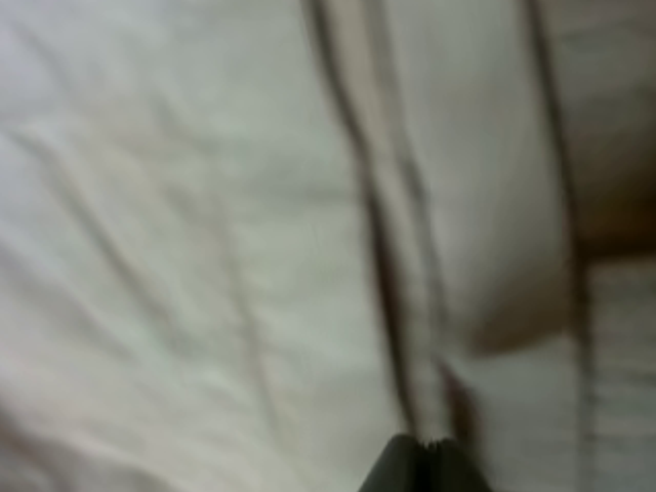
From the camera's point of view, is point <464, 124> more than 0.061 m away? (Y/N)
Y

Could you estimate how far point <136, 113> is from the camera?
14.1 cm

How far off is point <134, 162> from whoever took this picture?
14.7 cm

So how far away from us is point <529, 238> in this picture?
11.0 cm

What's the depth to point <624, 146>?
9.7 cm

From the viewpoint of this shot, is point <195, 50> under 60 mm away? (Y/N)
N

